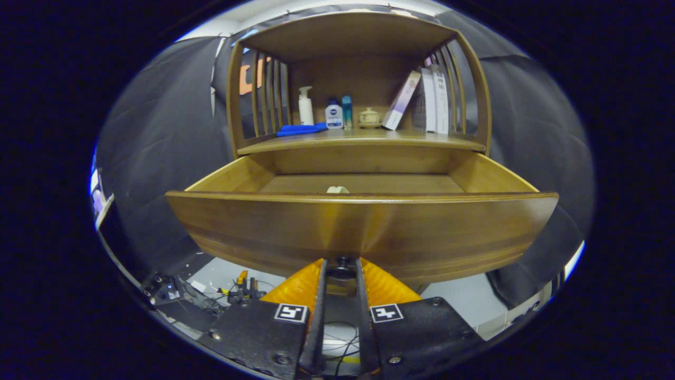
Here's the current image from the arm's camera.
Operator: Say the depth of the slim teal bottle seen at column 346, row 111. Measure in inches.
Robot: 21.1 inches
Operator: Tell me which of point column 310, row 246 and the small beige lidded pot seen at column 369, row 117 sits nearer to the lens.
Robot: point column 310, row 246
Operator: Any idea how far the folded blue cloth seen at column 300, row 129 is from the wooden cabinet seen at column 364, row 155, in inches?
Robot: 9.0 inches
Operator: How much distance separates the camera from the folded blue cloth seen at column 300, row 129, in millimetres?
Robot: 479 millimetres
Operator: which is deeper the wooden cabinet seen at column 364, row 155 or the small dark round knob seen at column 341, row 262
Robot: the wooden cabinet
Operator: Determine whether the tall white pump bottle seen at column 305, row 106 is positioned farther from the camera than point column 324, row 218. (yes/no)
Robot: yes
